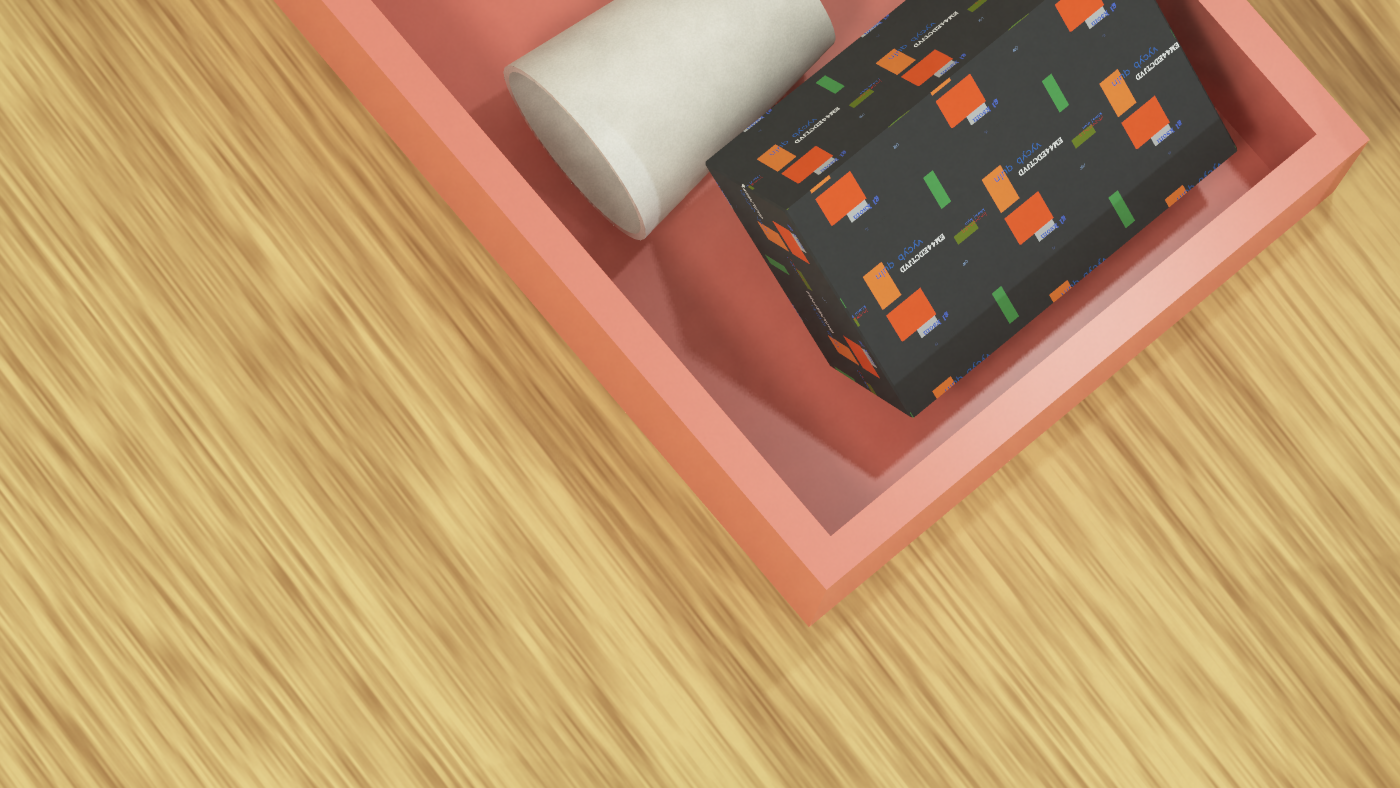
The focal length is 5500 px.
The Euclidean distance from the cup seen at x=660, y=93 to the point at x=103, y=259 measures 0.22 metres.
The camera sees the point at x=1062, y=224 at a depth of 1.99 metres.
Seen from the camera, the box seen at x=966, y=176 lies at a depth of 1.96 metres.
